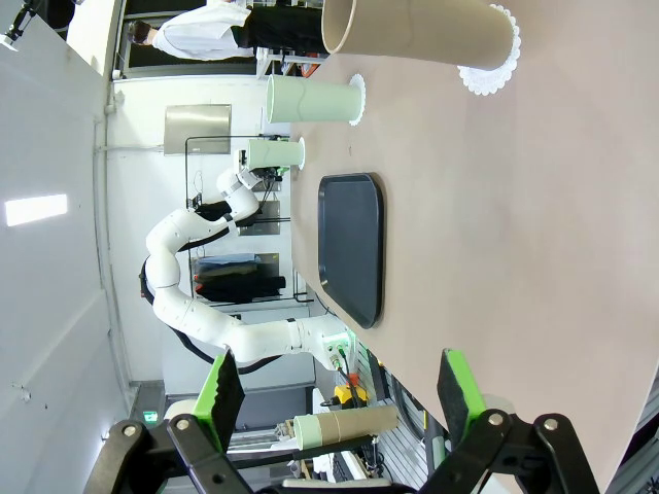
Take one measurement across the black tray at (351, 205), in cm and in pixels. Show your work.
True size ≈ 26.1 cm
Edges: (351, 175), (351, 315)
Apparent size = 315 − 175 = 140 px
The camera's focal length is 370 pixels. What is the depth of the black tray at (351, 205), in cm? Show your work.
Distance from the camera = focal length × true size / apparent size = 370 × 26.1 / 140 = 69.0 cm
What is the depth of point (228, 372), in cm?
13.3
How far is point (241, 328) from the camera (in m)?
1.08
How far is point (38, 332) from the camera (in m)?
2.15
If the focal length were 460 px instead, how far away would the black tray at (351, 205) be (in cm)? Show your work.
Distance from the camera = focal length × true size / apparent size = 460 × 26.1 / 140 = 85.8 cm
